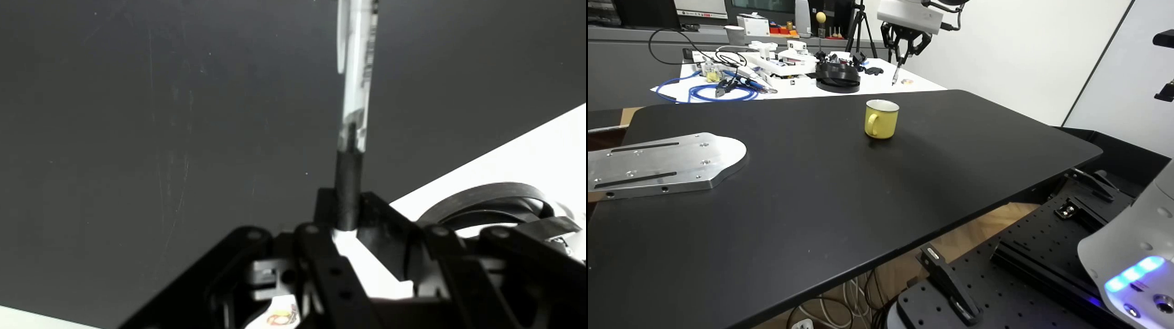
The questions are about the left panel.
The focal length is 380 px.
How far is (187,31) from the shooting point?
0.308 m

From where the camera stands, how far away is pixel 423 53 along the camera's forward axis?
0.350m

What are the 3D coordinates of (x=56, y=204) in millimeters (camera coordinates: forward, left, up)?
(447, 280, -47)

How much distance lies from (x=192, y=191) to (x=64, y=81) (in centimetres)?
18.2

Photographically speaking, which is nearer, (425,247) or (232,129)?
(425,247)

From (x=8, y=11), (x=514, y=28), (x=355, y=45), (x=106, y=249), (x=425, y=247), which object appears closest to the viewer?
(x=425, y=247)

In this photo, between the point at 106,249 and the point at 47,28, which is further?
the point at 106,249

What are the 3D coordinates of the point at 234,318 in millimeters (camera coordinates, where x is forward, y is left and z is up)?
(96, 15, -39)

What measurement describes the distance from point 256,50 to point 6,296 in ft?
1.960

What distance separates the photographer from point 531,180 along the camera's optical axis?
53.2 centimetres

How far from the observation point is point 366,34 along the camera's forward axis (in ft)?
0.448

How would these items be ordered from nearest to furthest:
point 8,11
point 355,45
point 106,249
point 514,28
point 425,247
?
point 425,247
point 355,45
point 8,11
point 514,28
point 106,249

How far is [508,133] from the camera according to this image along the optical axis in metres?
0.441

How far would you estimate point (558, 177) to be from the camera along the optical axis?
0.527 meters

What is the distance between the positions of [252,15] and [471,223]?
41.7 cm

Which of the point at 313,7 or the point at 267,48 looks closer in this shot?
the point at 313,7

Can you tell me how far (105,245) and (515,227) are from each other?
0.552 m

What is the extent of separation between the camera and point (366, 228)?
0.153 meters

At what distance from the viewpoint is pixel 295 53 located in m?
0.335

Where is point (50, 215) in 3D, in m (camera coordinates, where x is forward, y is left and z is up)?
(0.461, 0.297, -0.063)

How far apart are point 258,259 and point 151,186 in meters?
0.365

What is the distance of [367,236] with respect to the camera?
0.152 meters

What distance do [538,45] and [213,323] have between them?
1.281 feet
